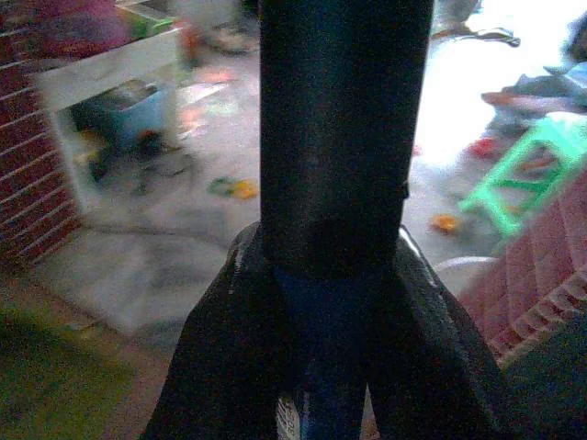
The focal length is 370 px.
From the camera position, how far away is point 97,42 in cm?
86.8

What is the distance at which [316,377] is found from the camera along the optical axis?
0.074m

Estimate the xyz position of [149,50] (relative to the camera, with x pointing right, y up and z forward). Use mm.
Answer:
(-388, 455, 1000)

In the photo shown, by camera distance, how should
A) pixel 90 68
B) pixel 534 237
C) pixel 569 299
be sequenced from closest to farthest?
1. pixel 569 299
2. pixel 534 237
3. pixel 90 68

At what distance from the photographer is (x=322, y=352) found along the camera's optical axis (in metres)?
0.070

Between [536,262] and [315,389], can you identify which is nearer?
[315,389]

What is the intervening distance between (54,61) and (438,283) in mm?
1013

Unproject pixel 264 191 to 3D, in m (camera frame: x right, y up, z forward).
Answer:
(-0.005, 0.005, 0.061)

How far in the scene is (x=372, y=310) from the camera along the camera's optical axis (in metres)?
0.068

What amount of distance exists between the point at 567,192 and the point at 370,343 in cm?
45.3

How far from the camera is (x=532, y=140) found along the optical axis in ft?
3.638

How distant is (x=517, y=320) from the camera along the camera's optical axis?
0.400 metres

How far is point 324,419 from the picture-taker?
0.080m

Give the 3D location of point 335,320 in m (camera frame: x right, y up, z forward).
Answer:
(0.007, -0.018, 0.066)

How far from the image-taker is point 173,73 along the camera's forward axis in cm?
113.3

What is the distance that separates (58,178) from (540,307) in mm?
957

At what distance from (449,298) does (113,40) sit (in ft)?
3.429

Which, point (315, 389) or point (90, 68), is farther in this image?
point (90, 68)

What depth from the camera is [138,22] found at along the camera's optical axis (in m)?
1.023

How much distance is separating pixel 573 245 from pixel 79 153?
1.108 m

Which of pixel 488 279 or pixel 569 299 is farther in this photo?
pixel 488 279

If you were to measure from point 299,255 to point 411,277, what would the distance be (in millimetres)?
22

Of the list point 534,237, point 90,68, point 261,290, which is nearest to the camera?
point 261,290
